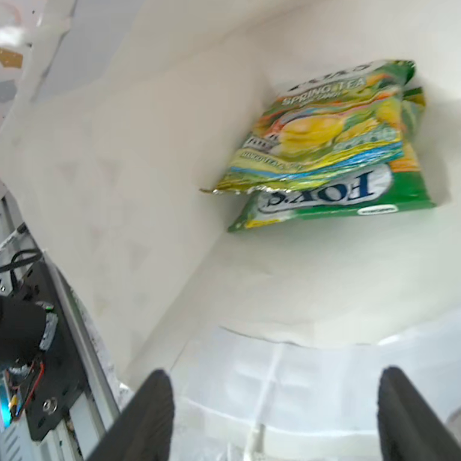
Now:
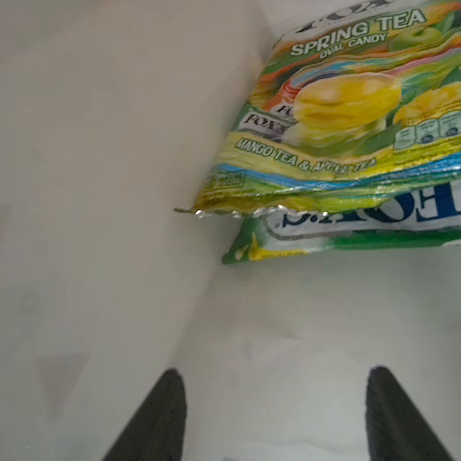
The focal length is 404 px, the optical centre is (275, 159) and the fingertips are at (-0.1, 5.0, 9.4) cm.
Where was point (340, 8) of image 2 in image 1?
[317, 76]
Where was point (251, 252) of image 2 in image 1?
[246, 222]
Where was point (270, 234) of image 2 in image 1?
[259, 211]
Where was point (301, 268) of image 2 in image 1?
[277, 236]
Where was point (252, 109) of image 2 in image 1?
[253, 135]
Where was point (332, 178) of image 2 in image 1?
[296, 171]
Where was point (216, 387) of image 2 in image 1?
[219, 292]
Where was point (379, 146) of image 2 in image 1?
[325, 154]
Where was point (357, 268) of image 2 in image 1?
[311, 234]
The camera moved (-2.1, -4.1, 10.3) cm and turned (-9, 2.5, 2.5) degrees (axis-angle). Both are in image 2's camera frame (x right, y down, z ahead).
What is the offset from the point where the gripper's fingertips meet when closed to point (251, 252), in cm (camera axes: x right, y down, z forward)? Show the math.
Same point in image 1: (246, 222)
Lens distortion: small
Without the rotation = (246, 222) rotated by (9, -2.5, -2.5) degrees = (230, 160)
Disparity in y = 160 - 252 = -92 px
Pixels from centre = 160 - 159 = 1 px
Depth = (focal length * move down - pixels from centre * move ahead) / disparity = (404 * (-4.1) - 1 * 10.3) / (-92) = (-1656.4 - 10.3) / (-92) = -1666.7 / (-92) = 18.1 cm
Right of the camera: about -1.1 cm
Down from the camera: about 3.9 cm
From the fingertips = (right, down, depth) - fingertips = (-1.1, 3.9, 18.1) - (-0.1, 5.0, 9.4) = (-1.0, -1.1, 8.7) cm
Would closing now pinch that exact spot? no
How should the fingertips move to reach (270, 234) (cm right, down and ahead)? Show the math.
Same point in image 1: (259, 211)
Lens distortion: small
Without the rotation = (259, 211) rotated by (9, -2.5, -2.5) degrees = (242, 148)
Disparity in y = 148 - 234 = -86 px
Pixels from centre = 148 - 159 = -11 px
Depth = (focal length * move down - pixels from centre * move ahead) / disparity = (404 * (-4.1) - (-11) * 10.3) / (-86) = (-1656.4 - (-113.3)) / (-86) = -1543.1 / (-86) = 17.9 cm
Right of the camera: about -0.2 cm
Down from the camera: about 3.1 cm
From the fingertips = (right, down, depth) - fingertips = (-0.2, 3.1, 17.9) - (-0.1, 5.0, 9.4) = (-0.1, -1.9, 8.5) cm
Would closing now pinch that exact spot? no
